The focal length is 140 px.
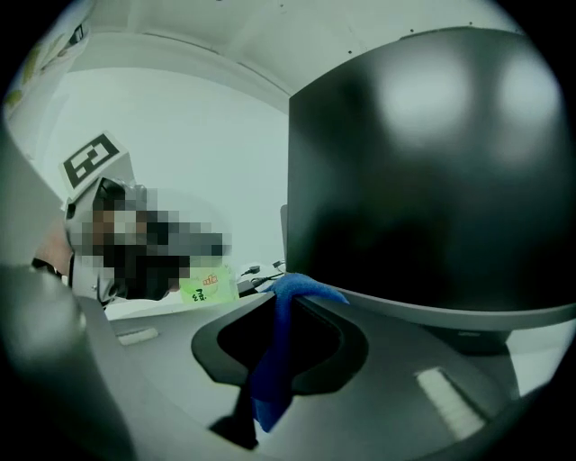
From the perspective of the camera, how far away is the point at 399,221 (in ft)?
0.332

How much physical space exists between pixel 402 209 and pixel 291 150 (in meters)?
0.169

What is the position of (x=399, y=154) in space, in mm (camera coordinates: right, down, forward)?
(103, -66, 95)

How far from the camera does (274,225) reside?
58.62 inches

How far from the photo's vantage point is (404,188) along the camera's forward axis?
96 mm

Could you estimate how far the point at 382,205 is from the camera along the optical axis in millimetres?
112

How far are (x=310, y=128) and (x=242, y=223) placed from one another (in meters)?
1.161

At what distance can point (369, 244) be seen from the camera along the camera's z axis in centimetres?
12.0

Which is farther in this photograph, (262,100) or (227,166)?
(262,100)

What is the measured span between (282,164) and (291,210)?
1.625 m

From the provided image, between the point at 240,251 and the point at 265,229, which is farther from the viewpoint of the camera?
the point at 265,229

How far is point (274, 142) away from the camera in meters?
1.548

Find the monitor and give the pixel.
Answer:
[424, 171]

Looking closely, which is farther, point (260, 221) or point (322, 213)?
point (260, 221)

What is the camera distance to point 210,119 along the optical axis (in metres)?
0.988

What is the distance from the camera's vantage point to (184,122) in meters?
0.828

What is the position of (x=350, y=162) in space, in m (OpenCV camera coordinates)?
(0.068, -0.068, 0.131)

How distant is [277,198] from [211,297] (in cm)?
143.1
